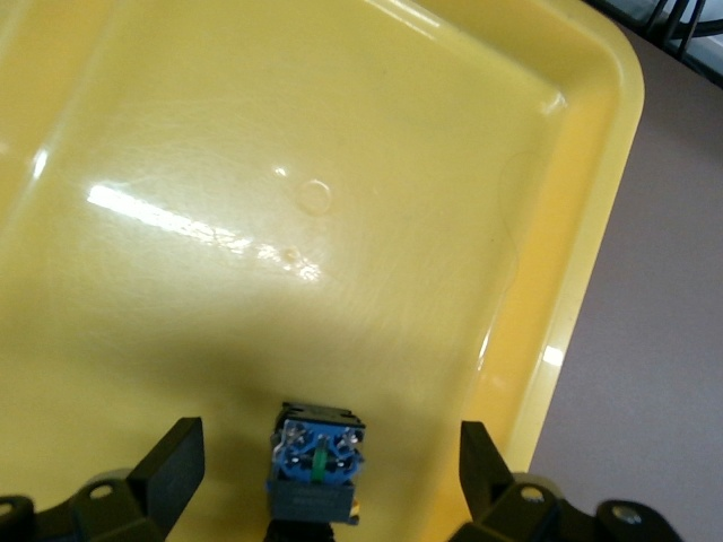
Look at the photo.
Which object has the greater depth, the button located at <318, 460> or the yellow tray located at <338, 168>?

It would be the yellow tray.

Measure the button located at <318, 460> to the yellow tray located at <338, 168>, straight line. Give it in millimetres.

128 mm

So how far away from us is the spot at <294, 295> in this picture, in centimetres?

That's 20.0 cm.

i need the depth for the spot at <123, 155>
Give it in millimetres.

Close to 183 mm.

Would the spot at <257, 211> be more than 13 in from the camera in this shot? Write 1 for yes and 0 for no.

0

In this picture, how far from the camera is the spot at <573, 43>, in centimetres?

That's 21.5 cm.

